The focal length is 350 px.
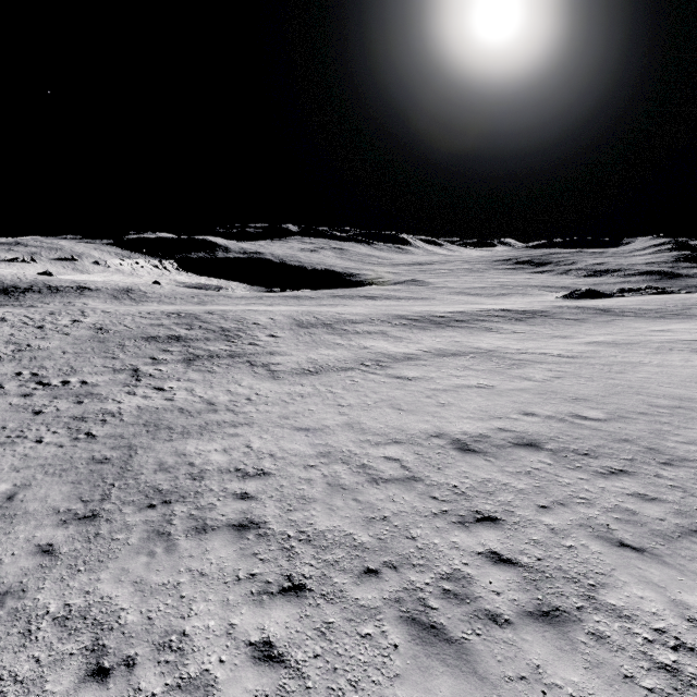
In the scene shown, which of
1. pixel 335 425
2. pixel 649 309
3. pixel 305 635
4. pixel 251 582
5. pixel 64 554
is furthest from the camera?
pixel 649 309

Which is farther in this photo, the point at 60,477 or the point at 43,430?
the point at 43,430

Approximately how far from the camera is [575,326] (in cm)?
3431

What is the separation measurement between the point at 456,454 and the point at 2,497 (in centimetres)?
1267

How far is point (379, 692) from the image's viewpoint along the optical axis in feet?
14.4

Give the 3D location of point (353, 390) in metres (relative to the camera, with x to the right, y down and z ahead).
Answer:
(0.24, 2.06, 17.16)

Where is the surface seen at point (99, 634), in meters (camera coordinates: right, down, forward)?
(-3.87, 4.45, 5.42)

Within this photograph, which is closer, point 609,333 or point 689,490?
point 689,490

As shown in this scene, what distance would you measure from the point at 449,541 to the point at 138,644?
538 cm

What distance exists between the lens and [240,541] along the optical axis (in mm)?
7195

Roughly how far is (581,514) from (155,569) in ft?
28.2

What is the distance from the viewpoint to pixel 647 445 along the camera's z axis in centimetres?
984

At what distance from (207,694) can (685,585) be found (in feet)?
23.9

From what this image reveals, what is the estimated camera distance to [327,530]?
7332mm

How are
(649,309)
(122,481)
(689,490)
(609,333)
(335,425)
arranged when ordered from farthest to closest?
(649,309) → (609,333) → (335,425) → (122,481) → (689,490)

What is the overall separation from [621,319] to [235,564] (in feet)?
142

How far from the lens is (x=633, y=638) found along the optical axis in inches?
189

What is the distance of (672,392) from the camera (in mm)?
13945

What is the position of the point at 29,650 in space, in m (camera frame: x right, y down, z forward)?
(-4.80, 4.56, 5.25)

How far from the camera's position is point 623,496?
7.77m

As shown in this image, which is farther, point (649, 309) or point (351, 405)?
point (649, 309)

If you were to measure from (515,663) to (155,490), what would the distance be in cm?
884

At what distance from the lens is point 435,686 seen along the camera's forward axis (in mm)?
4395
